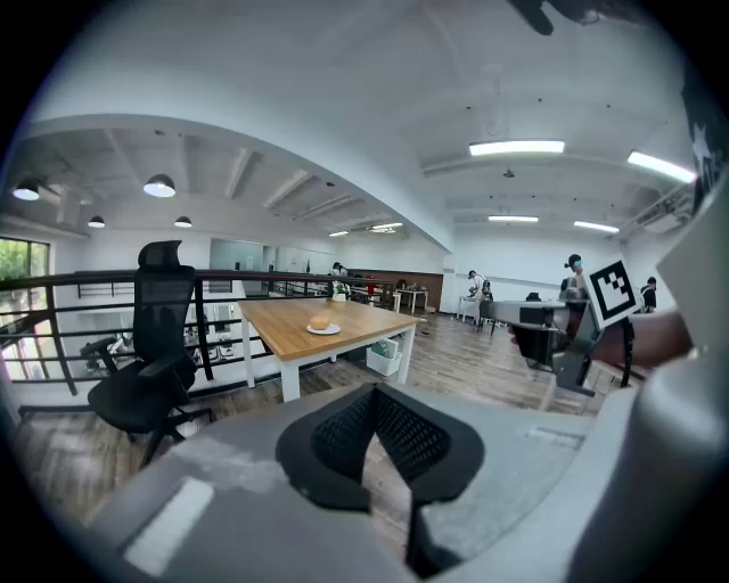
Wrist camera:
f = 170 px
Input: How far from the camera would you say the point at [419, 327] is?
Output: ~377.6 cm.
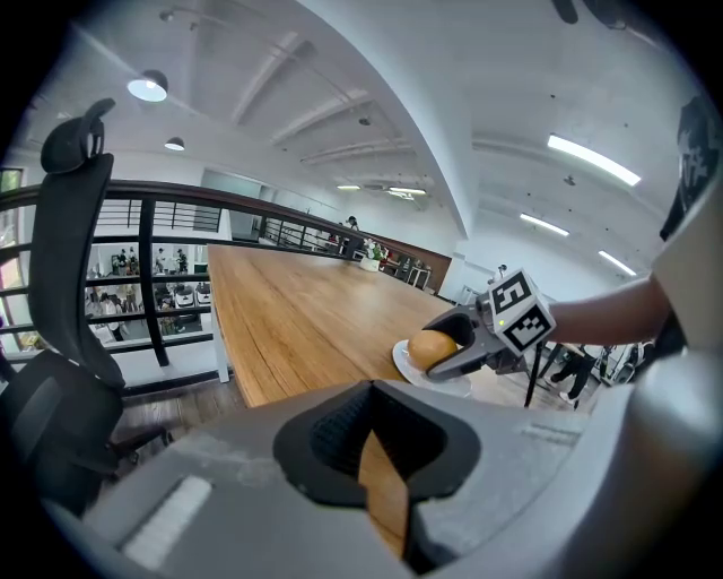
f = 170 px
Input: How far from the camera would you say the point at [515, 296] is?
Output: ~16.9 cm.
